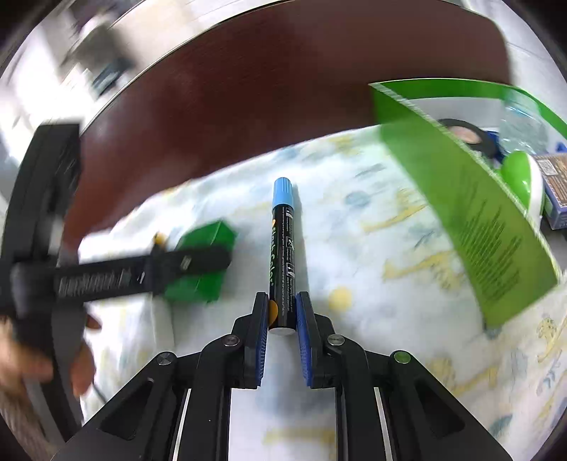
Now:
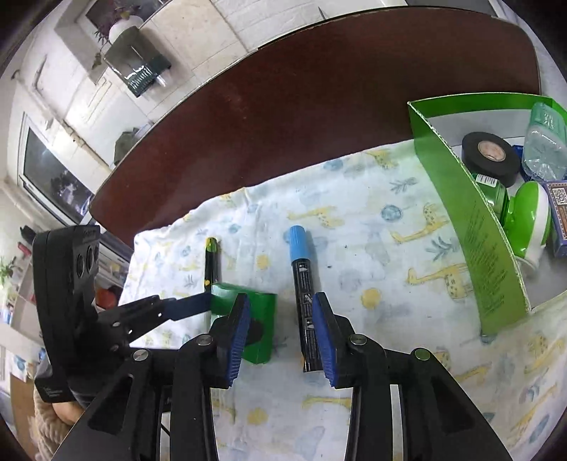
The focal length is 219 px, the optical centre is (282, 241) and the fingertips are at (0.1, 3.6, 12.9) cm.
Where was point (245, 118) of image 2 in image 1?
[195, 103]
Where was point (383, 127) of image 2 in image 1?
[341, 113]
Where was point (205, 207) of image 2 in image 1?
[148, 205]
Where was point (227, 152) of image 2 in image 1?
[176, 144]
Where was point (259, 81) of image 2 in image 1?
[211, 62]
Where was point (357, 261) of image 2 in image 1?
[320, 256]
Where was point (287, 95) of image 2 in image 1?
[239, 77]
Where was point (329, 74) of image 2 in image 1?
[286, 55]
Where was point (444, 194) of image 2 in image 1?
[419, 177]
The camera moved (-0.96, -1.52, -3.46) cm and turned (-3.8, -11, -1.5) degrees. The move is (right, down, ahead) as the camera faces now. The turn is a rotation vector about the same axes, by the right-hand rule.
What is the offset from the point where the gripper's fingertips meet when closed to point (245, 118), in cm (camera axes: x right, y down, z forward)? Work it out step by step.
Match in image 1: (195, 103)
Lens distortion: too large to triangulate
Estimated depth ≈ 20.4 cm
Right of the camera ≈ -4.0 cm
Down from the camera ≈ -13.1 cm
Offset = (right, down, depth) - fingertips = (-4.0, -13.1, 20.4) - (0.1, 3.6, 12.9) = (-4.1, -16.7, 7.5) cm
Is that point where the fingertips would close? no
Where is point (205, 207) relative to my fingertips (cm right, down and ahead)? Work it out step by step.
Match in image 1: (148, 205)
Lens distortion: too large to triangulate
Estimated depth ≈ 30.7 cm
Right of the camera ≈ -11.4 cm
Down from the camera ≈ -5.1 cm
Offset = (right, down, depth) - fingertips = (-11.4, -5.1, 30.7) - (0.1, 3.6, 12.9) = (-11.5, -8.7, 17.8) cm
Is that point where the fingertips would close? no
